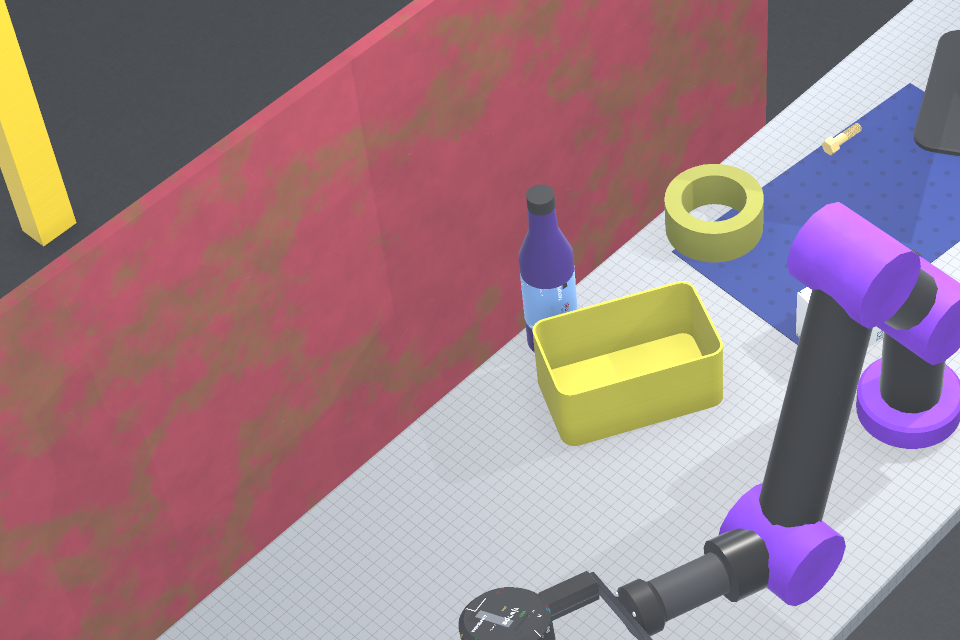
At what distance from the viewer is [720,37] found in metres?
3.145

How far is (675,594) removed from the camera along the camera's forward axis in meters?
2.069

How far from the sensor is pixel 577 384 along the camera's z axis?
2383 millimetres

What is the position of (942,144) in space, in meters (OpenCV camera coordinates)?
(0.556, -0.211, 2.573)

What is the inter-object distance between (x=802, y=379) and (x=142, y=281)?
2.648 feet

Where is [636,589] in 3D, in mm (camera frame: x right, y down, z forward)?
(151, 260, 2064)

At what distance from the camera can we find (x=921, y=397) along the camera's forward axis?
2.255 meters

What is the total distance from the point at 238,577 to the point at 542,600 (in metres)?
0.393

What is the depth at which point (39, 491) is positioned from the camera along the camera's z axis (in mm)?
2502

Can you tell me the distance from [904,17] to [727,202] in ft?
1.337

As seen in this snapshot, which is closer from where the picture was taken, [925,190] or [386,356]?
[925,190]

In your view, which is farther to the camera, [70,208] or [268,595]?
[70,208]

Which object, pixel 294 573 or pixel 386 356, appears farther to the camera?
pixel 386 356

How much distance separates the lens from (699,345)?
2.394 m

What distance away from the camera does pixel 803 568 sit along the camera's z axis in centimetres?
207.8

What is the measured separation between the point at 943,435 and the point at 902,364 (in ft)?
0.359

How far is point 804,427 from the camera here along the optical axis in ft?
6.768
